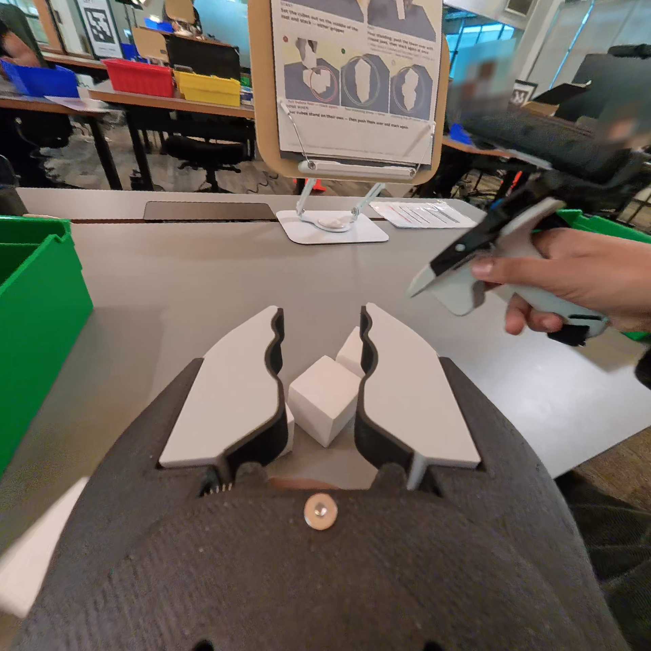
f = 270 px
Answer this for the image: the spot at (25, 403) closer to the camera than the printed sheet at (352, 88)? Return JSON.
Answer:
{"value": true}
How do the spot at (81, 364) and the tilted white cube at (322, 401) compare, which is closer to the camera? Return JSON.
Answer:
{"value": "tilted white cube at (322, 401)"}
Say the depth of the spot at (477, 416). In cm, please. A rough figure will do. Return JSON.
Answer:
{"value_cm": 7}
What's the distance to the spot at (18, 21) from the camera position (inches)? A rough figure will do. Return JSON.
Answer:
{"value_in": 63}
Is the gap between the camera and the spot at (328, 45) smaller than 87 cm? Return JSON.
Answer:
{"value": true}
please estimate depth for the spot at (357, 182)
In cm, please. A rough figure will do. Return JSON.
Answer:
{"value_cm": 365}
